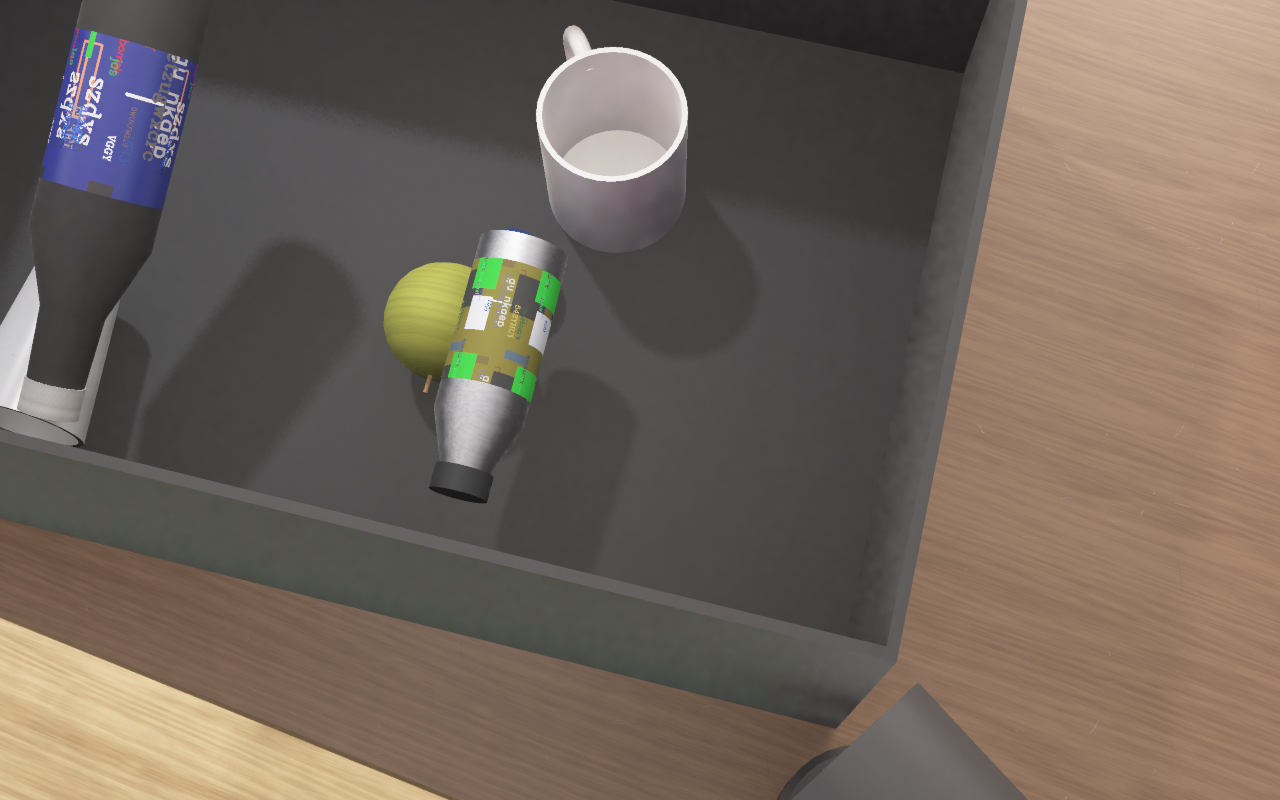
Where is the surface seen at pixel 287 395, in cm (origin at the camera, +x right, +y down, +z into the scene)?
(-19.7, -0.3, 84.7)

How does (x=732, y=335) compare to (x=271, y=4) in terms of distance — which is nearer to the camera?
(x=732, y=335)

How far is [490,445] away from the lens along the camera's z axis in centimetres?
74.9

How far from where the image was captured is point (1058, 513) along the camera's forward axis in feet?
2.694

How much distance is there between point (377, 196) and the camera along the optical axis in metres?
0.886

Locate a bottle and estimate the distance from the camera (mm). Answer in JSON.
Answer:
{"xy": [494, 359], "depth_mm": 749}

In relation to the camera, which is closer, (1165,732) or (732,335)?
(1165,732)

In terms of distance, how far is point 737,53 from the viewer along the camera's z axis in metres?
0.912

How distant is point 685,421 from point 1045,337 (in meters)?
0.209

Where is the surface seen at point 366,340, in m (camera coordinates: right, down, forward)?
(-0.155, -0.034, 0.857)

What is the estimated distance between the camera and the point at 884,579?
65.3 centimetres

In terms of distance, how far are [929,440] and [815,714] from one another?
208 millimetres

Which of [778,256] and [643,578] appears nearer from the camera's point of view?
[643,578]

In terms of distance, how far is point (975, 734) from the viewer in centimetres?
78.4

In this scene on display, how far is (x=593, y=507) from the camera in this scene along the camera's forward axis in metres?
0.823

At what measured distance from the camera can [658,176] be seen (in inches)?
31.48

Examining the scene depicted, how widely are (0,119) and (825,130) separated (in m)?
0.492

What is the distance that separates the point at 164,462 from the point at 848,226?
407mm
